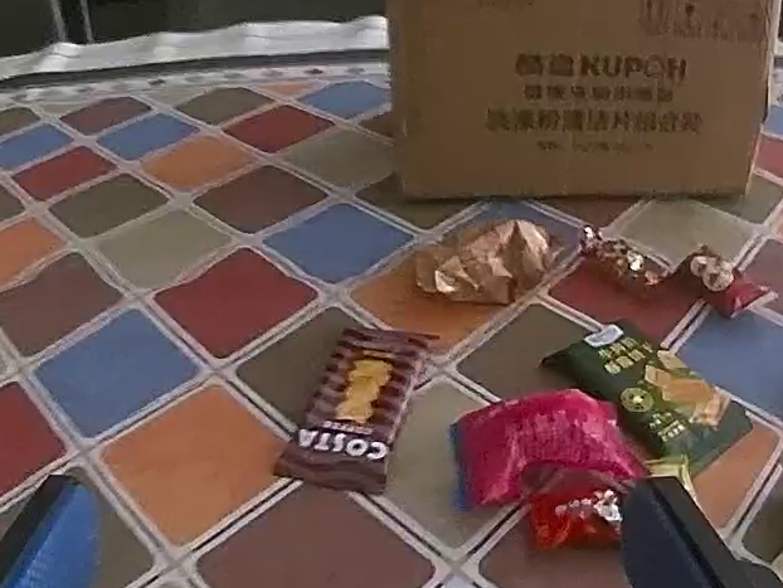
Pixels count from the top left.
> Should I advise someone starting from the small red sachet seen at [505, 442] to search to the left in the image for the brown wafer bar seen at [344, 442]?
yes
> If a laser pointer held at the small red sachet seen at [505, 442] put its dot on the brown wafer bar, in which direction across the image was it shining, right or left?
left
